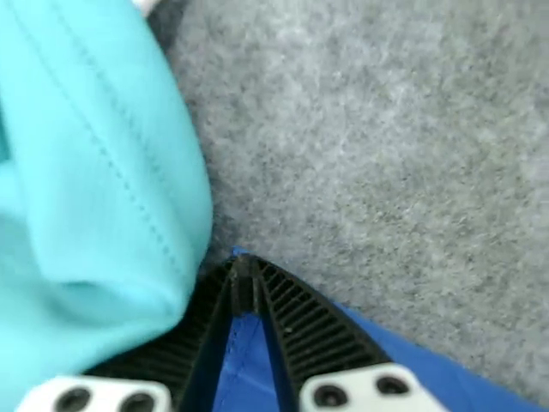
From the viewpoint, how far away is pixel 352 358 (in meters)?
0.083

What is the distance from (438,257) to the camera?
13.0 centimetres

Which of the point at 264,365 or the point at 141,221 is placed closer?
the point at 141,221

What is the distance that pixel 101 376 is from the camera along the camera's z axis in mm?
78

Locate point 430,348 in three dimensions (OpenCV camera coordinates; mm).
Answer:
(59, 52, 139)

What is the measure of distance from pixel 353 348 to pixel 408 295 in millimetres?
54

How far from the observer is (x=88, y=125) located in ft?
0.254

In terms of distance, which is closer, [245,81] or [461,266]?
[245,81]

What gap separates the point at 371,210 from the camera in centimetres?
12.3

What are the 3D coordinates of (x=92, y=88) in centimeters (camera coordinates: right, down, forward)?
(-3.4, -2.2, 7.8)

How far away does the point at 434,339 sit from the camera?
0.453 ft

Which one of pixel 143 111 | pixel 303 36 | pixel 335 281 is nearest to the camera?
pixel 143 111

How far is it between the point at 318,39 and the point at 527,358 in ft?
0.444

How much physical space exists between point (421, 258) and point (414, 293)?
0.042ft

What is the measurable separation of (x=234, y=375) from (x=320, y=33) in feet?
0.368

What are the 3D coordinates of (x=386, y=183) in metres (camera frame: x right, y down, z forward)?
(0.038, -0.006, 0.121)

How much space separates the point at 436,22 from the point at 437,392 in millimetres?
121

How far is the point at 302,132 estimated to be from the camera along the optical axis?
0.376 ft

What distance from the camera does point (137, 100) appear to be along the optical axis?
0.263 ft

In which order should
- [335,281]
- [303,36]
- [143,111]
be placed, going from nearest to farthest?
[143,111] < [303,36] < [335,281]

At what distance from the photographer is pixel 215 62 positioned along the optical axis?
0.109 meters

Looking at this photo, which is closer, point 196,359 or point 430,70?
point 196,359

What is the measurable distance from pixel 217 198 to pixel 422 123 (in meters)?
0.066
